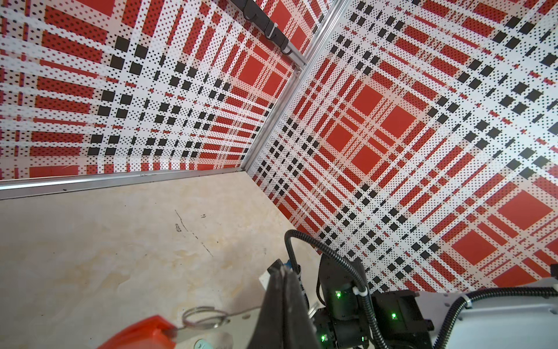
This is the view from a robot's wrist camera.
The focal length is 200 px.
Let me know the depth of point (105, 233).
1. 363mm
2. 234mm
-> 1
I wonder if point (231, 28) is further away from the camera than point (359, 179).
1. No
2. Yes
-> 1
Which object lies further away from the lens, point (65, 200) or point (95, 174)?
1. point (95, 174)
2. point (65, 200)
-> 1
For point (248, 12) and point (279, 67), whose distance to the camera is larger?
1. point (248, 12)
2. point (279, 67)
-> 2
If you measured straight from point (359, 179) to point (231, 28) with a ruler, what would you get?
1. 184mm
2. 319mm
3. 953mm
4. 551mm
-> 4
